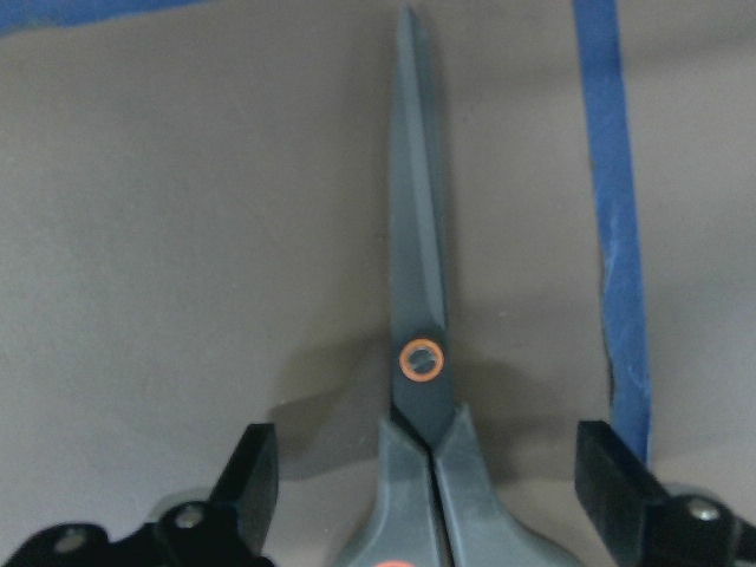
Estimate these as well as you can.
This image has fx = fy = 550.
TCP correction for the blade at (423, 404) = 0 cm to the left; 3 cm up
the blade observed depth = 14 cm
